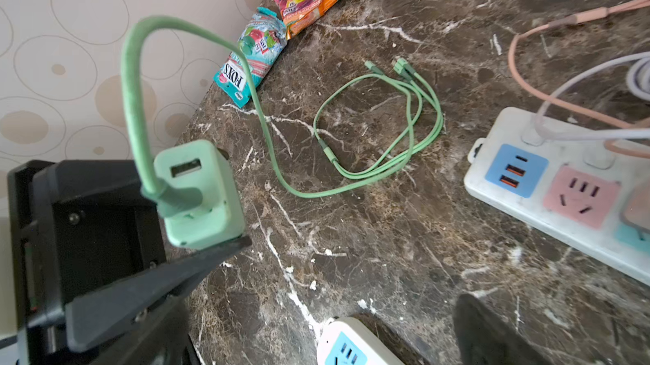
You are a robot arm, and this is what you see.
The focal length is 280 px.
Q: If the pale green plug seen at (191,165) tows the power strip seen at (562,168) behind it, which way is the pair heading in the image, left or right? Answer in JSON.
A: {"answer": "left"}
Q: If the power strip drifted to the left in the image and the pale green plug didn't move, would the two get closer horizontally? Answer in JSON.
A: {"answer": "yes"}
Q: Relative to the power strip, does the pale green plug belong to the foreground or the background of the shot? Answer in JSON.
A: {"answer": "the foreground"}
